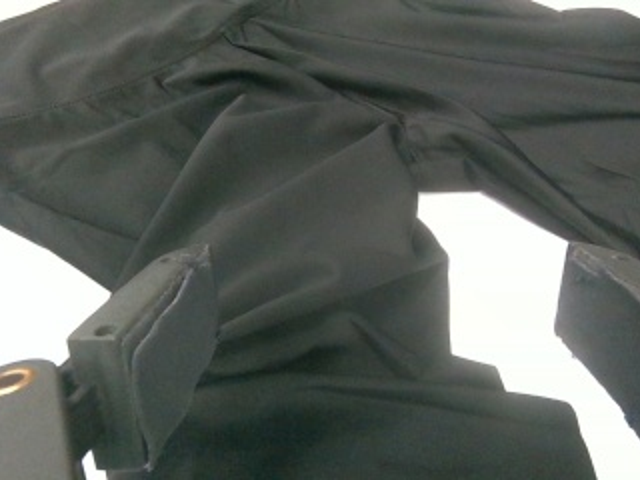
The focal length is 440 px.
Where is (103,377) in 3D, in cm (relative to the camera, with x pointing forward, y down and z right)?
(6.4, 2.0, -3.1)

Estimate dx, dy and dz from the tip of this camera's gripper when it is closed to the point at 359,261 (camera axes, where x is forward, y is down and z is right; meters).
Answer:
(0.067, 0.001, 0.000)

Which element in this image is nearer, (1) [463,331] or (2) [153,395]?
(2) [153,395]

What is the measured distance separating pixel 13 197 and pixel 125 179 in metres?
0.05

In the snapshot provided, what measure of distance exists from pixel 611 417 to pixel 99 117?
0.27 m

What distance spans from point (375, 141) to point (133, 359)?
17.5 cm

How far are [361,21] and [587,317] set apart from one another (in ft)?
0.85

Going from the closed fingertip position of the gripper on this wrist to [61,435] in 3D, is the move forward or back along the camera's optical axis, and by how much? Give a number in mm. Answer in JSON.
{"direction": "back", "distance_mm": 61}

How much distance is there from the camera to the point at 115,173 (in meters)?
0.21

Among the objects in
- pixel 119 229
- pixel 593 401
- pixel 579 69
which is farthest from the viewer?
pixel 579 69

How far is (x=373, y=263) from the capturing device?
0.587 ft

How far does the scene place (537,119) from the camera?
9.38 inches

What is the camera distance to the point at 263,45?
0.869 ft

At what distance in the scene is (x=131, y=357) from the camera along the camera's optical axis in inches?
2.56

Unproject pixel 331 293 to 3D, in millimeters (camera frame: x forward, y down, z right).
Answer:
(172, 21, 5)

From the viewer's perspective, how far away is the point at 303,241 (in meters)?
0.19

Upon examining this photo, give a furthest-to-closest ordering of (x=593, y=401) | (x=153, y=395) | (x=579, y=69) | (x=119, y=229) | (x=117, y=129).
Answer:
(x=579, y=69) → (x=117, y=129) → (x=119, y=229) → (x=593, y=401) → (x=153, y=395)

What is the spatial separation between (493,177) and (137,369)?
7.53 inches

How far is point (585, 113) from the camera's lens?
0.24m

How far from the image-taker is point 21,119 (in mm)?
229

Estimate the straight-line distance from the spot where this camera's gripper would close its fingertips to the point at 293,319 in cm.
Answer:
6.4

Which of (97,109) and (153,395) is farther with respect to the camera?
(97,109)

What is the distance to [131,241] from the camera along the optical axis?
0.628ft

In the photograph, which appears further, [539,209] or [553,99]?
[553,99]

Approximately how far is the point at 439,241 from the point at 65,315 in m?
0.15

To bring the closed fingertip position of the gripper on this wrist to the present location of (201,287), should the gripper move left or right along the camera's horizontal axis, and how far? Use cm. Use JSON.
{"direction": "left", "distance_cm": 4.0}

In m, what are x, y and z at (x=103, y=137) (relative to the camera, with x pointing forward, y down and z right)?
(0.225, -0.052, -0.109)
